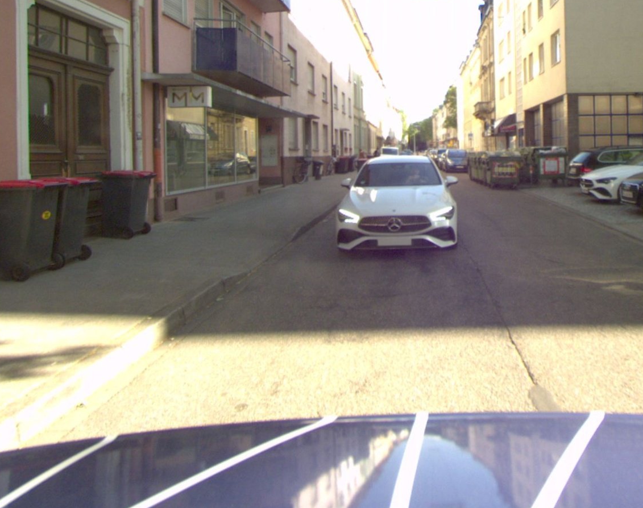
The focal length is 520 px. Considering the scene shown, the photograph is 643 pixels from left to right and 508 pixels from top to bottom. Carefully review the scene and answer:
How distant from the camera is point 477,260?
7.53 meters

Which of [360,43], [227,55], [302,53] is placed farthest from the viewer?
[360,43]

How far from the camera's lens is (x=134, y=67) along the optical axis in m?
9.35

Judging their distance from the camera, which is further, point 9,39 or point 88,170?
point 88,170

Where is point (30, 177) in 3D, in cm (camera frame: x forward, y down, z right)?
(786, -112, -381)

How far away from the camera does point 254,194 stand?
16496 mm

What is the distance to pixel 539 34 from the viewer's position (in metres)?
23.6

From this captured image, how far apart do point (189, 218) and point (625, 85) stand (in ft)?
59.5

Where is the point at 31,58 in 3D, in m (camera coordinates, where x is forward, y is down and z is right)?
(7.46, -2.66, -3.79)

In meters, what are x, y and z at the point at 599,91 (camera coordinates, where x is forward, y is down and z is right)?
(19.32, -6.63, 11.75)

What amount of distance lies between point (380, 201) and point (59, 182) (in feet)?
15.3

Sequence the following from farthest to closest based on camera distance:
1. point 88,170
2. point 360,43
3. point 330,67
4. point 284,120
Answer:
1. point 360,43
2. point 330,67
3. point 284,120
4. point 88,170

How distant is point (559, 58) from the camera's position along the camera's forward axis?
2103cm

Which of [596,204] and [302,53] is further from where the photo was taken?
[302,53]

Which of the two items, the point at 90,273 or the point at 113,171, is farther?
the point at 113,171

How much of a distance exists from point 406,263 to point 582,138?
16.7m

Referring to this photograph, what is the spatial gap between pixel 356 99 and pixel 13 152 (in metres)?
38.0

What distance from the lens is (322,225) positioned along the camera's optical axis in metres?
12.1

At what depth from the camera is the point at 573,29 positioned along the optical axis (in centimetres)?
1902

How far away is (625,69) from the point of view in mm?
18954

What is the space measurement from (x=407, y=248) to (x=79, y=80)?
5733 millimetres

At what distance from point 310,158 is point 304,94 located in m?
3.19

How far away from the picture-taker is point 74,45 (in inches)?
362
